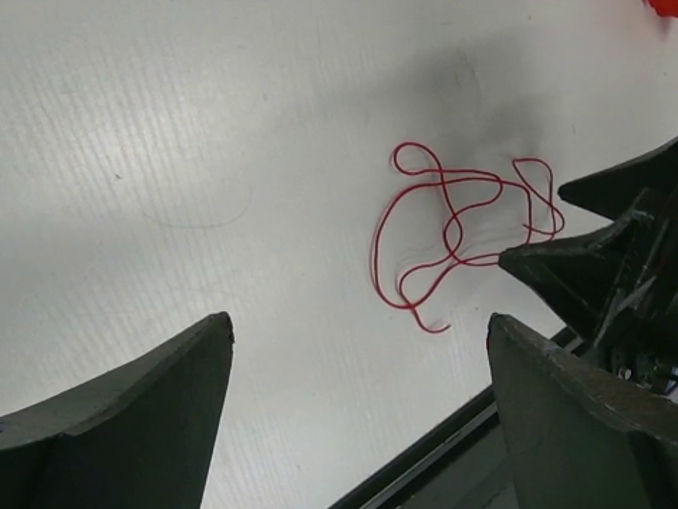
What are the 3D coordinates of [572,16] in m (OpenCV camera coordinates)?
(0.176, -0.180, 0.413)

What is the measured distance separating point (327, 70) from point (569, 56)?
0.740 feet

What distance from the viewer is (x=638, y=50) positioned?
477mm

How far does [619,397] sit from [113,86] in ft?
0.748

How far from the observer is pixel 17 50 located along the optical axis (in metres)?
0.218

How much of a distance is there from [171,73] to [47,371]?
0.141 meters

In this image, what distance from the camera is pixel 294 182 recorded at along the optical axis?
299 mm

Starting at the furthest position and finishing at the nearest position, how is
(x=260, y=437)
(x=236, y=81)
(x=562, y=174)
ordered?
(x=562, y=174) > (x=260, y=437) > (x=236, y=81)

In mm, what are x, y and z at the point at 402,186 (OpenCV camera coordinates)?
(40, -42, 343)

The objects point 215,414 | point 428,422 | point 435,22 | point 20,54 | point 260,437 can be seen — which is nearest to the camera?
point 215,414

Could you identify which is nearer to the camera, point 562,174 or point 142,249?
point 142,249

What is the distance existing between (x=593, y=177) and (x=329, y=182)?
0.191 metres

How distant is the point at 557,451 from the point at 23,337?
0.220 meters

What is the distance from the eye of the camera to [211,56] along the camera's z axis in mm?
261

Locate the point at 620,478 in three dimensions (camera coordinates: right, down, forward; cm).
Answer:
(3.8, 3.0, 7.2)

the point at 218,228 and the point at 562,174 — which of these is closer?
the point at 218,228

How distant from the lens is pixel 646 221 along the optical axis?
25.2 cm

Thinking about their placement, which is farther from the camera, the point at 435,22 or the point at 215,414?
the point at 435,22

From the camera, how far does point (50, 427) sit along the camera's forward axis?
7.7 centimetres

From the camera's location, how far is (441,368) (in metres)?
0.394

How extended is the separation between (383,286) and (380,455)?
118mm

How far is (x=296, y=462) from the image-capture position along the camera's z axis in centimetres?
33.1

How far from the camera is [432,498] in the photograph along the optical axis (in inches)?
16.14
